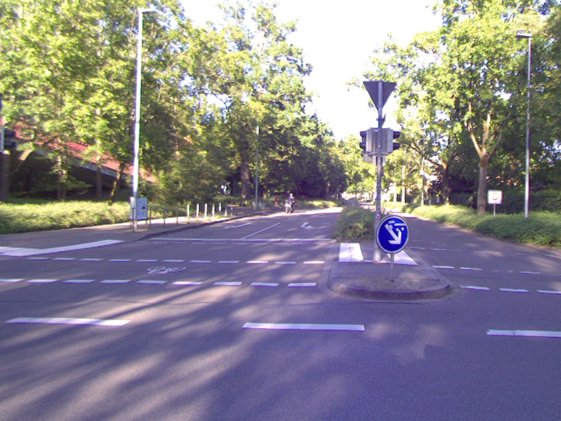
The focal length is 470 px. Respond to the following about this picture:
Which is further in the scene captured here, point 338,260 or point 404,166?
point 404,166

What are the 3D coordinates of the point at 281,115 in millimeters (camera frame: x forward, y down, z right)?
(47987, -9251, 237)

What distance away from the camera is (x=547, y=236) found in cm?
1590

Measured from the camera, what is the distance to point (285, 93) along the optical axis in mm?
54968

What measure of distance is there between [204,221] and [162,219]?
6.55ft

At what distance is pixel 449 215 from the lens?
29.2 metres

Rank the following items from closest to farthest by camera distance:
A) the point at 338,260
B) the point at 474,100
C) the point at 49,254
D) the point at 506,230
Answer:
the point at 338,260
the point at 49,254
the point at 506,230
the point at 474,100

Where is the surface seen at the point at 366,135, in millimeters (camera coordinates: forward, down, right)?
(11161, -1721, 2066)

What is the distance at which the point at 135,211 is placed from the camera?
66.6 feet

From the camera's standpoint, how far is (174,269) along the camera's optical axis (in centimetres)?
989

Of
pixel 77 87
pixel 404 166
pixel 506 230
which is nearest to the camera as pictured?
pixel 506 230

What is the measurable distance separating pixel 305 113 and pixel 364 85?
131 feet

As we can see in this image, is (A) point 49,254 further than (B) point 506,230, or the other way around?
(B) point 506,230

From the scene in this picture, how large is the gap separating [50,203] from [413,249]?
14691 millimetres

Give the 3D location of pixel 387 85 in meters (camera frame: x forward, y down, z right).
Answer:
(11.26, -2.94, 2.62)

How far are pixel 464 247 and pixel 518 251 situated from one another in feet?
5.35

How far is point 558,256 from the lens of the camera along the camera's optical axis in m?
12.7

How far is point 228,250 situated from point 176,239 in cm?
337

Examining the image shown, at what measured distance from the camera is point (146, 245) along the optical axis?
46.8 feet

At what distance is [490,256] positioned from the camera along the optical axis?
1250 cm

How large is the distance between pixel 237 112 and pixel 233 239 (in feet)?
79.9

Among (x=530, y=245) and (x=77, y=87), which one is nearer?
(x=530, y=245)

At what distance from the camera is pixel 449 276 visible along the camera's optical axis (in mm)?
8975
